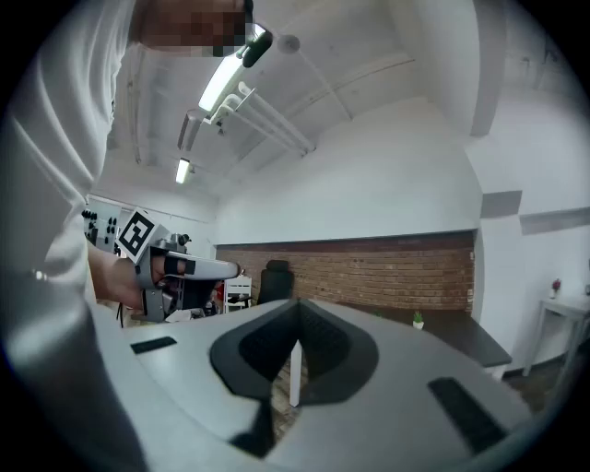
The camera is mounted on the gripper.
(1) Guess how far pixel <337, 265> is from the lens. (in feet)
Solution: about 5.0 feet
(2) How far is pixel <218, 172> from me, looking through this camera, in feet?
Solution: about 10.6 feet
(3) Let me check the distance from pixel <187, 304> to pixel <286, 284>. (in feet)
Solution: about 5.8 feet
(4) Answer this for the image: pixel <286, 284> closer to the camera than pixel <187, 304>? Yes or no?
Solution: no
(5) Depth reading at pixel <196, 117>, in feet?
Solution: about 4.3 feet
